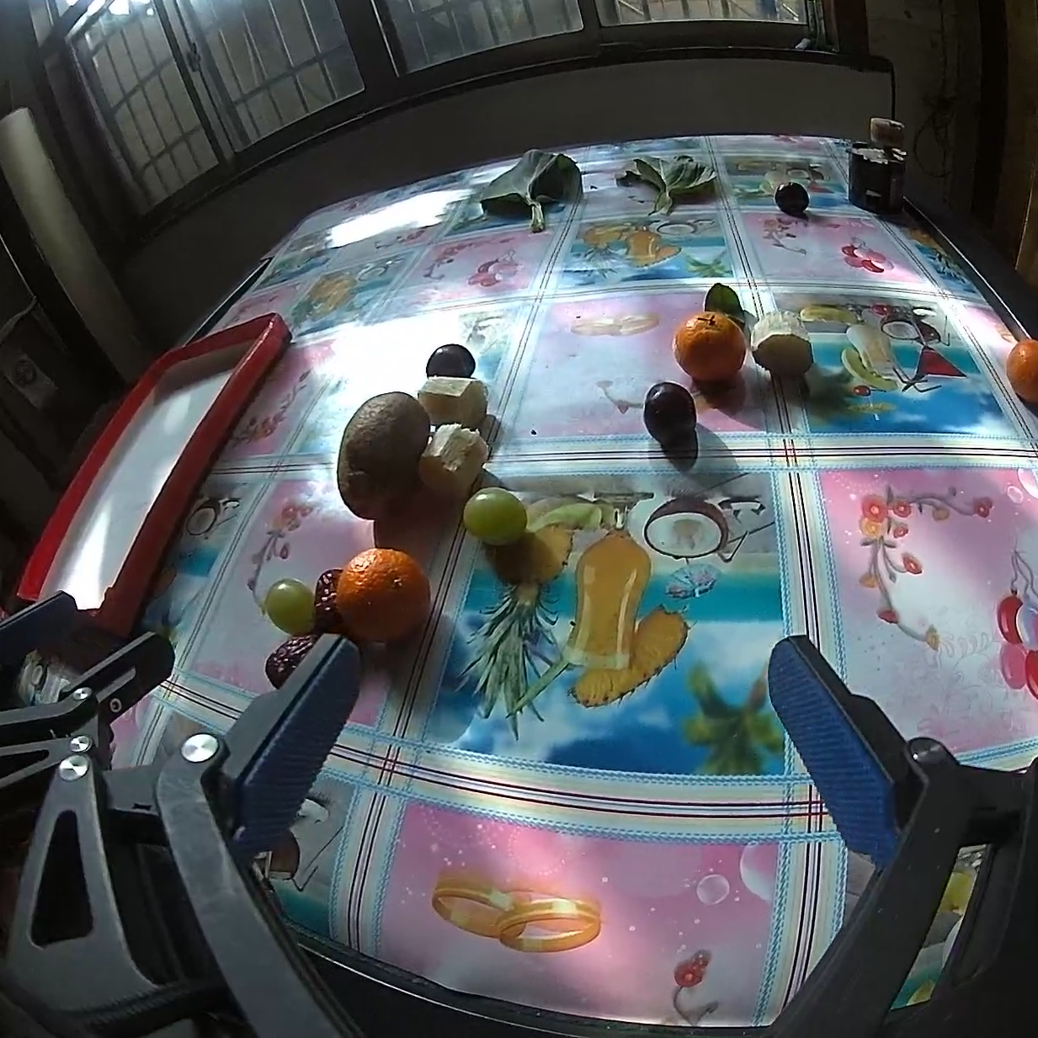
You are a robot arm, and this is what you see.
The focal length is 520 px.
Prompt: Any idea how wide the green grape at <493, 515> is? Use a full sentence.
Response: Width-wise, the green grape at <493, 515> comes in at 2.6cm.

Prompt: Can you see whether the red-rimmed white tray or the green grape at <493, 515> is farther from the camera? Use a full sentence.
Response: Of the pair the red-rimmed white tray and the green grape at <493, 515>, the one farther out is the red-rimmed white tray.

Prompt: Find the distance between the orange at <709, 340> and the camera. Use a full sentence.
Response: In camera coordinates, the orange at <709, 340> has a depth of 23.7cm.

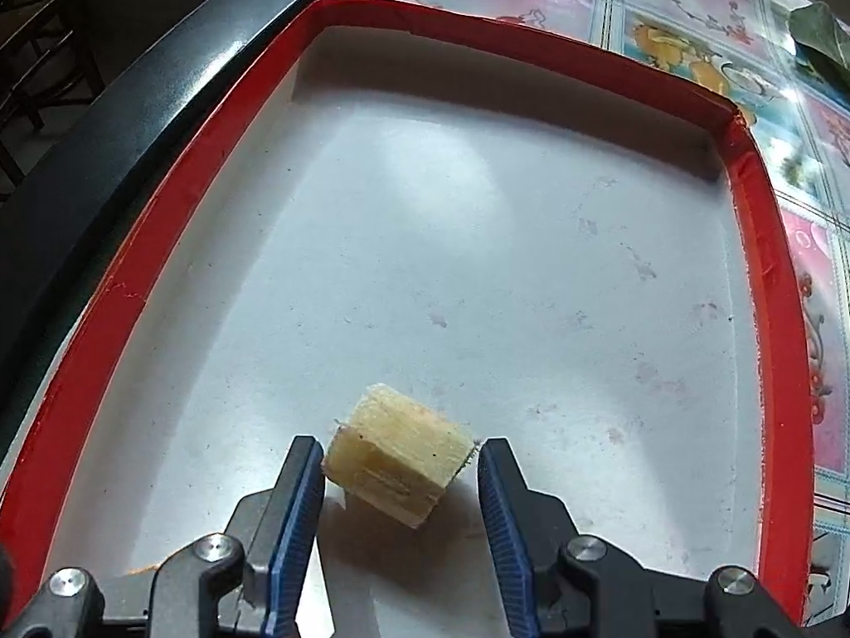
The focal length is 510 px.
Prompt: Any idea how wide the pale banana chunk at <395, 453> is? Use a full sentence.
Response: Width-wise, the pale banana chunk at <395, 453> comes in at 2.6cm.

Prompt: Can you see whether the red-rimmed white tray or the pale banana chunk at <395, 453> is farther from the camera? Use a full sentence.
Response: Of the pair the red-rimmed white tray and the pale banana chunk at <395, 453>, the one farther out is the red-rimmed white tray.

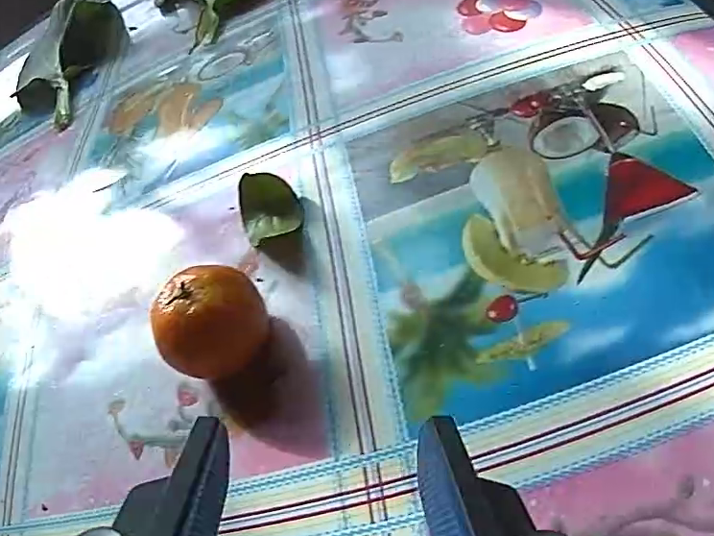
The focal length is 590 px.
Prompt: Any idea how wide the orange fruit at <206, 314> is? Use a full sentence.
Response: Width-wise, the orange fruit at <206, 314> comes in at 3.6cm.

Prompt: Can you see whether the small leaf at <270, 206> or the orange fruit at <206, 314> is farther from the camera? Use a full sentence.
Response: Of the pair the small leaf at <270, 206> and the orange fruit at <206, 314>, the one farther out is the small leaf.

